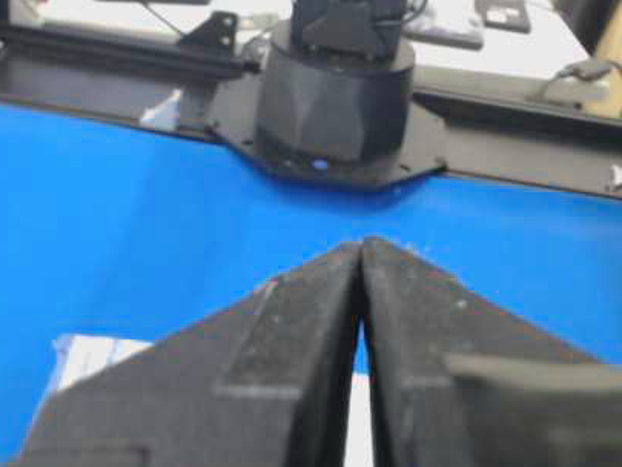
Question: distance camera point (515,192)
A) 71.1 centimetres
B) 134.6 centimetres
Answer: A)

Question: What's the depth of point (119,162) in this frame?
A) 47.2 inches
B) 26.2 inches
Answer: B)

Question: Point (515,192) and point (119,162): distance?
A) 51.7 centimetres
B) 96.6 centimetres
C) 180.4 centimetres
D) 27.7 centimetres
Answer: D)

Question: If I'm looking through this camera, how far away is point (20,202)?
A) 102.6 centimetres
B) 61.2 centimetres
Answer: B)

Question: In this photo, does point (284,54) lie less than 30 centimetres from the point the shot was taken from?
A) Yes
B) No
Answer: B)

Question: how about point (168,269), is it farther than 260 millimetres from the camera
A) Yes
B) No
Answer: A)

